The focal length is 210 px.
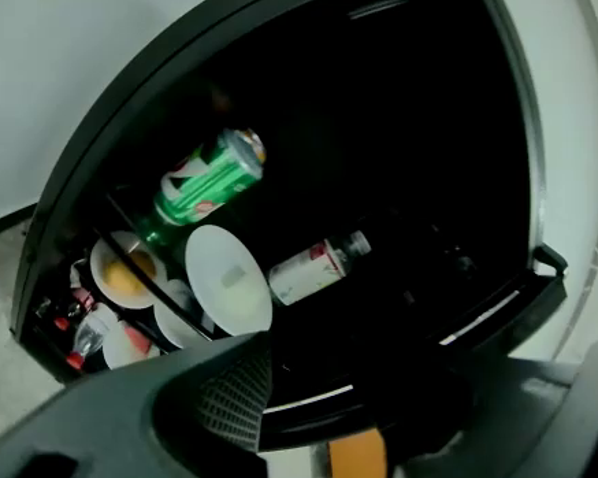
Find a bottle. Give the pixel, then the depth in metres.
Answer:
(316, 269), 0.318 metres

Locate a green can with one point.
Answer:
[204, 178]

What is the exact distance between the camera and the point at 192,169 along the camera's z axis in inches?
7.22

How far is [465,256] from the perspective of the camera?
0.724 ft

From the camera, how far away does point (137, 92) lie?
8.7 cm

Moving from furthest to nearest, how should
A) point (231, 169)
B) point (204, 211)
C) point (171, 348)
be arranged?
point (171, 348) → point (204, 211) → point (231, 169)

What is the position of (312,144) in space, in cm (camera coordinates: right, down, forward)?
(2.4, -16.6, 34.2)

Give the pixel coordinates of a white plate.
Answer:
(230, 280)

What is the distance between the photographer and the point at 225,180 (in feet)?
0.63

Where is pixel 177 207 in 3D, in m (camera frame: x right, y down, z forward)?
(-0.129, -0.033, 0.199)

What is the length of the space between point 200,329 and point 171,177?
7.75 inches

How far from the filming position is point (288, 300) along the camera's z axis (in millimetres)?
339

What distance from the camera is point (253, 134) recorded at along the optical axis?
0.28m

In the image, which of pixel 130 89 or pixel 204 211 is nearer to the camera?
pixel 130 89

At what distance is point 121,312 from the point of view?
0.28 meters

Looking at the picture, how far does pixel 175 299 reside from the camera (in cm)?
37.3

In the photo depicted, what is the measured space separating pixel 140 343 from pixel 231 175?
51.5 centimetres

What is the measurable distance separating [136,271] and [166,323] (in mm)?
189

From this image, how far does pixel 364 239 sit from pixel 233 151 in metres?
0.23
